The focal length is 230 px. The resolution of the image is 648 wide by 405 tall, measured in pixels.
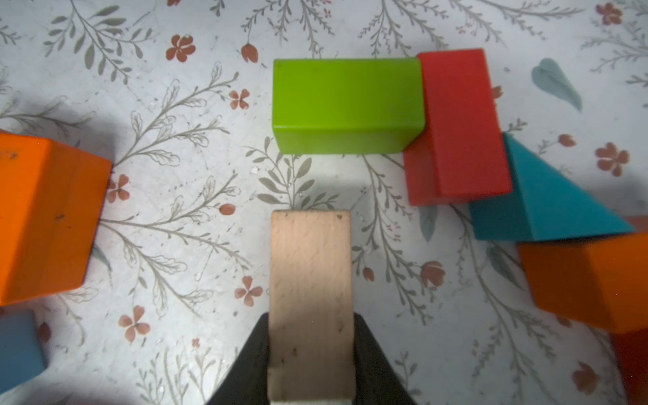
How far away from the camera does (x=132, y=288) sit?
0.108 metres

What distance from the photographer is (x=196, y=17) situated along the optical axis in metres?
0.129

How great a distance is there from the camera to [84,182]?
10.2cm

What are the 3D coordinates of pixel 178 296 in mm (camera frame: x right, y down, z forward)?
(-64, 43, 107)

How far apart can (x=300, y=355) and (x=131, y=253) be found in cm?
9.3

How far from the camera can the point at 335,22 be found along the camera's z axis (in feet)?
0.421

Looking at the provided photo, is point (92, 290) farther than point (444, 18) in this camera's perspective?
No

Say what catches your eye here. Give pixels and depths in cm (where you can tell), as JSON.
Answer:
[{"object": "orange wooden block", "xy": [596, 280]}, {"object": "plain tan wooden brick", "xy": [311, 267], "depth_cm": 8.2}, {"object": "bright green wooden brick", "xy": [346, 102], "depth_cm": 9.0}, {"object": "red wooden brick", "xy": [459, 122], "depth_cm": 9.0}, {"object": "teal wooden wedge", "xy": [547, 199], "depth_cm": 8.5}]

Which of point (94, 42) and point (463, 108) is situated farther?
point (94, 42)

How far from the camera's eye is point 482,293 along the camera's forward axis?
10.7 cm

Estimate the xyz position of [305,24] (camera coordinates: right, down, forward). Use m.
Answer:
(-0.005, -0.092, 0.128)

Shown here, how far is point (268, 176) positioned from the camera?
115 millimetres

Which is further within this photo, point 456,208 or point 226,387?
point 456,208

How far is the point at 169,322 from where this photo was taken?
105 millimetres

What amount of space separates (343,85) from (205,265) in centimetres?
9.8

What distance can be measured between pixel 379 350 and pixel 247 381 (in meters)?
0.041

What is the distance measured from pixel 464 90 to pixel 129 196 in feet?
0.526

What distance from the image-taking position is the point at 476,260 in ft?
0.358
